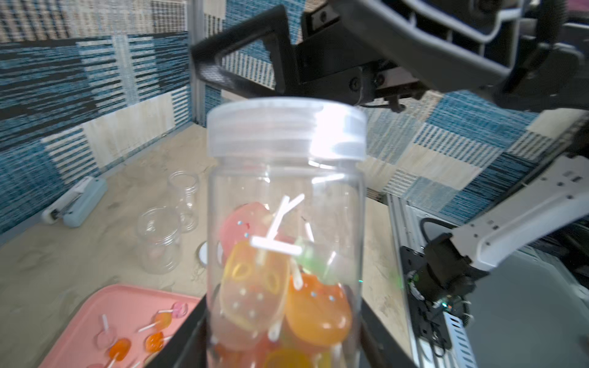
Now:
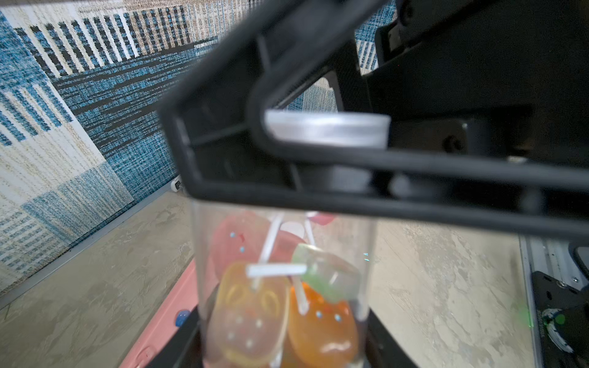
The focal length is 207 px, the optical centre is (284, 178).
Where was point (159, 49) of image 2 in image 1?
[18, 39]
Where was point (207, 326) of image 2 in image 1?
moved
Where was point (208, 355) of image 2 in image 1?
moved
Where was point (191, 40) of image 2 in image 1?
[72, 35]
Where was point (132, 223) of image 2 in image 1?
out of view
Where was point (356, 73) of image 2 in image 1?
moved
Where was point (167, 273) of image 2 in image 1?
[39, 336]
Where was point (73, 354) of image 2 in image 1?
out of view
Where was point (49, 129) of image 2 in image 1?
out of view
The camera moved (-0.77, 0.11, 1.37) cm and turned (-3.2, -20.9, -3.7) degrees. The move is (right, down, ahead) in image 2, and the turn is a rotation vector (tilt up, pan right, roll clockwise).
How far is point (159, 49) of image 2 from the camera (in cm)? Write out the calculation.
In image 1: (18, 39)
Lens distortion: small, but non-square pixels can throw off triangulation
Depth ≈ 40.1 cm
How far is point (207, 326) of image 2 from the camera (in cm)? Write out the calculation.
In image 1: it moved, so can't triangulate
Depth ≈ 6.8 cm
